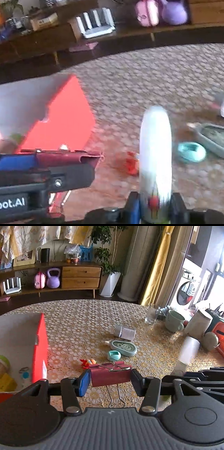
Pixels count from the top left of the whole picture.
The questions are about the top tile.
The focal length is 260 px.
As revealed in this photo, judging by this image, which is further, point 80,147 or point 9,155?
point 80,147

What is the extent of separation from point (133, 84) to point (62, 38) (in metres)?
1.52

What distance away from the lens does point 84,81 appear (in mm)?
629

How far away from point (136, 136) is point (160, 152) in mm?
306

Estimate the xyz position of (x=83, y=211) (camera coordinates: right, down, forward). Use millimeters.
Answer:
(-42, 133, 333)

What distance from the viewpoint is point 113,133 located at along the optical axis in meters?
0.44

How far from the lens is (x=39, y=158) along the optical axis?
0.696 feet

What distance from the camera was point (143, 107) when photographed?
18.67 inches

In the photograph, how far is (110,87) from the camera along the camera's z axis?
0.57 metres

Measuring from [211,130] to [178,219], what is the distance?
290 mm

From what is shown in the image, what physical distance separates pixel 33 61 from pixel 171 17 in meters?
1.37

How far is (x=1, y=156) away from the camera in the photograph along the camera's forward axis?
19.9cm

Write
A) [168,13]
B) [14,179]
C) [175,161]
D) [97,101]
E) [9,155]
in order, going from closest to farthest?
[14,179]
[9,155]
[175,161]
[97,101]
[168,13]

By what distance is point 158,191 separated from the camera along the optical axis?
4.38 inches

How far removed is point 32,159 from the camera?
0.21 metres

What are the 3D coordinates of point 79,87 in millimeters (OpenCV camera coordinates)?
(-55, -42, 428)

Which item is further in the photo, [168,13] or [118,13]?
[118,13]
